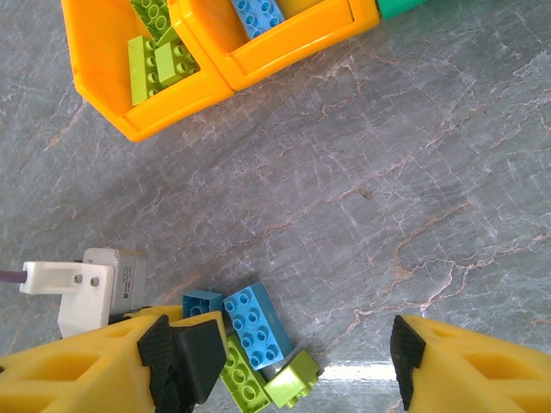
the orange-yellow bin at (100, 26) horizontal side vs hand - left
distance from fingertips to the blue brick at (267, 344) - 0.194 metres
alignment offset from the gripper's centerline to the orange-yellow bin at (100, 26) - left: 0.167 metres, up: 0.085 metres
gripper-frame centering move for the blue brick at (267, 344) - left: 0.010 metres, down: 0.148 metres
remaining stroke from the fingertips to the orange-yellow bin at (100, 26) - 0.283 metres
